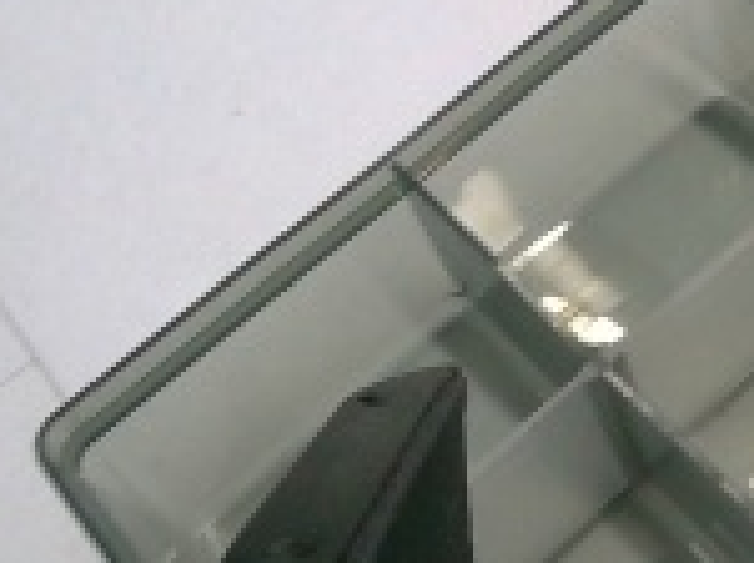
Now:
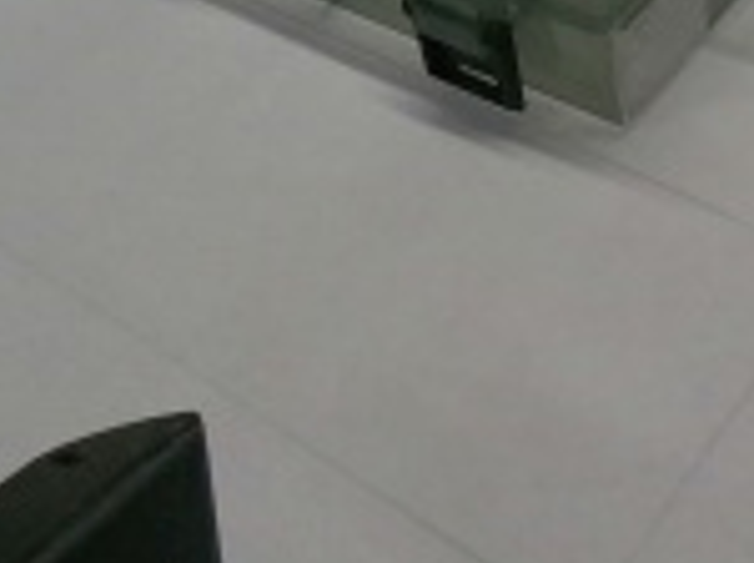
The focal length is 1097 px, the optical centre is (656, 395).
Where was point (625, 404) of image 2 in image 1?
out of view
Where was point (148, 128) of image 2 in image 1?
out of view
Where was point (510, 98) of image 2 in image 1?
out of view
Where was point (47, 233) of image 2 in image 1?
out of view
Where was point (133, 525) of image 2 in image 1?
on the gripper
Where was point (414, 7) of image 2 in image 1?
out of view
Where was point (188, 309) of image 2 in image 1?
out of view
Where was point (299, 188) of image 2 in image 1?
out of view
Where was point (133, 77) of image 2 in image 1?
out of view
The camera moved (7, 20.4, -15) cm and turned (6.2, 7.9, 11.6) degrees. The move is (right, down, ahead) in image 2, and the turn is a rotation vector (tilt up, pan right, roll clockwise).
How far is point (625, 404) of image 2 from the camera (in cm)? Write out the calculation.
In image 1: out of view, so can't triangulate
Depth by eye ≈ 22.3 cm
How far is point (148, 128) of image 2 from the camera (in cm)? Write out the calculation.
In image 1: out of view, so can't triangulate
Depth by eye ≈ 27.6 cm
